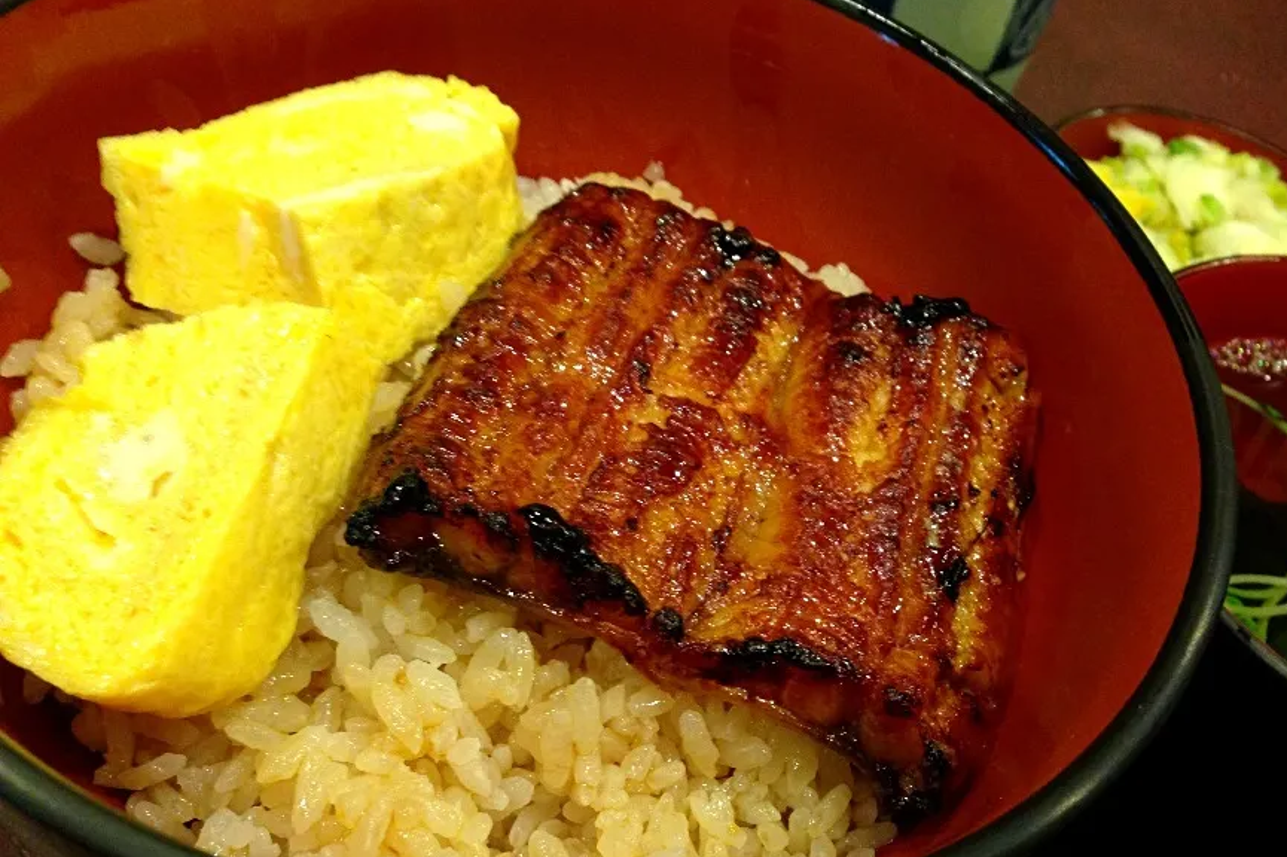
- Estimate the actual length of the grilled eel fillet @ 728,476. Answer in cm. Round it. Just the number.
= 8
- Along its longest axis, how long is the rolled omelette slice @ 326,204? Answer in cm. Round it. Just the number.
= 6
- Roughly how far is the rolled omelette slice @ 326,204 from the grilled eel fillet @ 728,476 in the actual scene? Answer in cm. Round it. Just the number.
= 7
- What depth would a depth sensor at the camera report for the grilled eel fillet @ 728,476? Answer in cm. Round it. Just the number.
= 23
